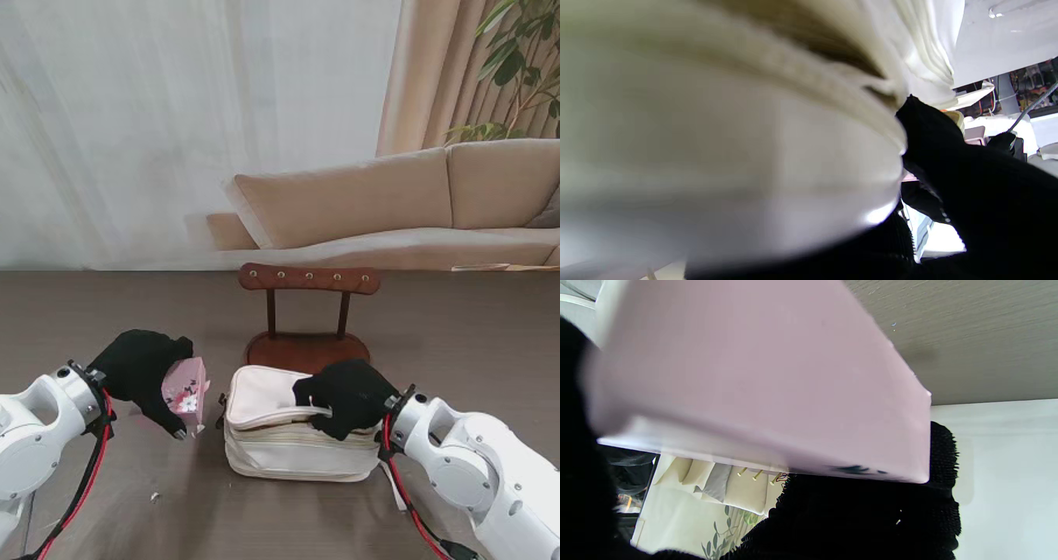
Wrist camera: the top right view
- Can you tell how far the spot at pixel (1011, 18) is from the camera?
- approx. 28.8 centimetres
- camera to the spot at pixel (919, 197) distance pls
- approx. 27.0 centimetres
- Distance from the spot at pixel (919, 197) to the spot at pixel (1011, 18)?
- approx. 28.1 centimetres
